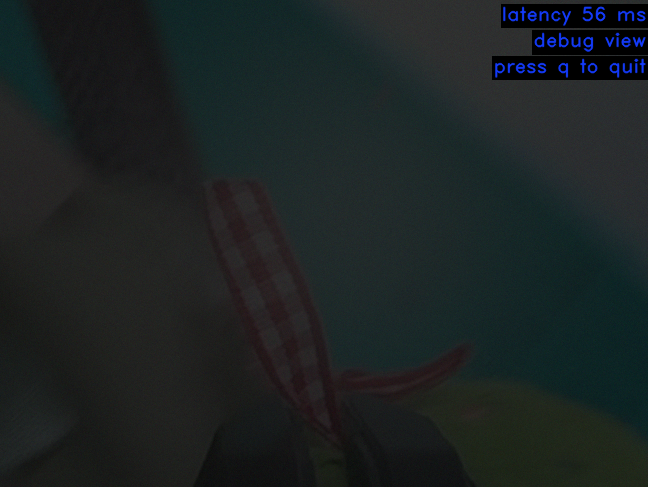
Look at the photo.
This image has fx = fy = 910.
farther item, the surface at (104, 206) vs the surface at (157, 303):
The surface at (104, 206).
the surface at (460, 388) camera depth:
12.5 centimeters.
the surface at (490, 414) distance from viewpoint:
12.2 centimeters.
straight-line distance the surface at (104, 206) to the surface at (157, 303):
3.7 centimeters.
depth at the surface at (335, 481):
9.2 centimeters.
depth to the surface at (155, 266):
14.5 centimeters.
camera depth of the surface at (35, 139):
51.3 centimeters.
